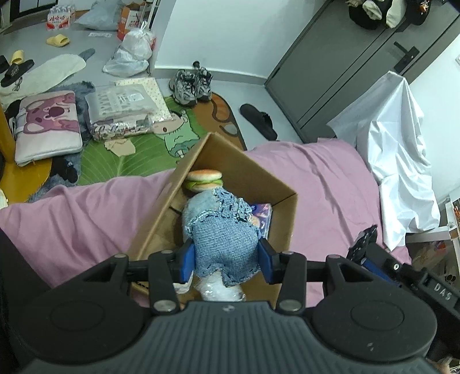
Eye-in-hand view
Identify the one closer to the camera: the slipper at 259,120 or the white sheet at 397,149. white sheet
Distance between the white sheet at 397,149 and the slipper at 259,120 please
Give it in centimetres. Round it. 74
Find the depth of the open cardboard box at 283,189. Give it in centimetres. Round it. 28
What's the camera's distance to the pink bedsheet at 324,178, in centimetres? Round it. 45
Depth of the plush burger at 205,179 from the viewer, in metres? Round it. 0.26
